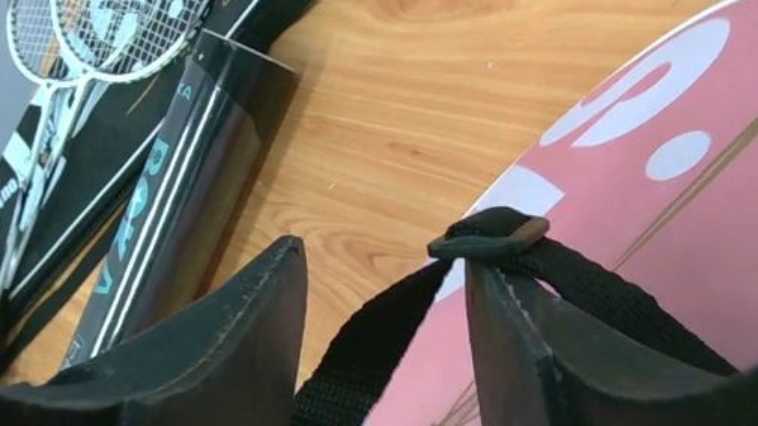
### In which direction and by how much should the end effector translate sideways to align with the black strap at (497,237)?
2.8 centimeters to the right

